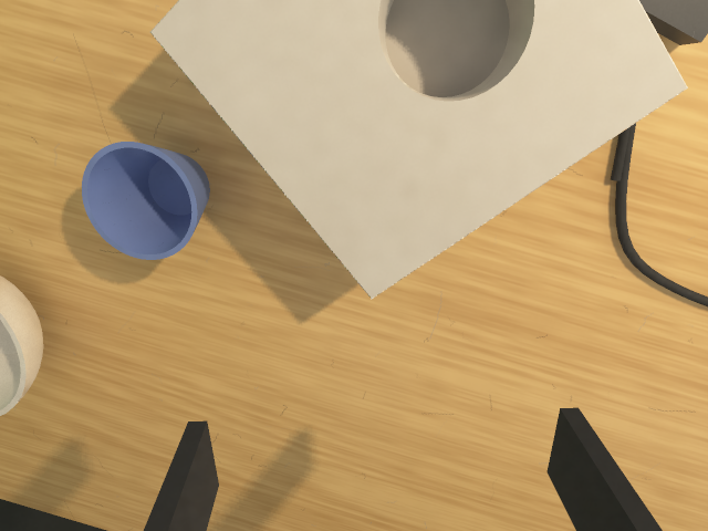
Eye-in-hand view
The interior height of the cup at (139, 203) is 3.5 cm.
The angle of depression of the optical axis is 68 deg.
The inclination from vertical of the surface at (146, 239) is 15 deg.
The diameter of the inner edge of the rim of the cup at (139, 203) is 4.8 cm.
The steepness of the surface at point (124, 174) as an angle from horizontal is 75 deg.
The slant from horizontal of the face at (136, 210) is 75 deg.
